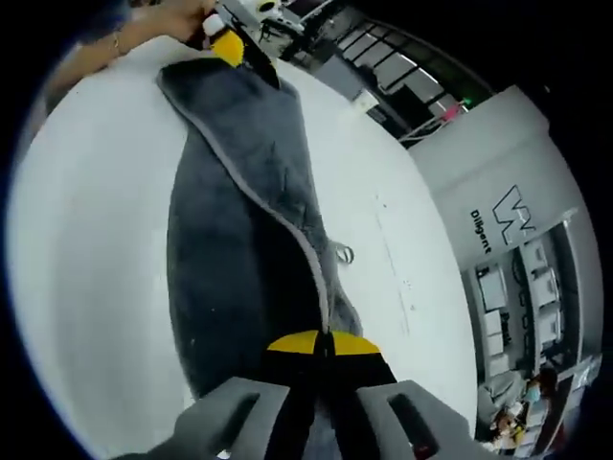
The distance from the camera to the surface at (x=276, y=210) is 7.6 in.
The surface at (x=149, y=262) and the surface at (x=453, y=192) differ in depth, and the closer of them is the surface at (x=149, y=262).
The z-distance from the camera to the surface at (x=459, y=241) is 78.5 in.
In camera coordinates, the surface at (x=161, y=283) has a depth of 4.2 in.
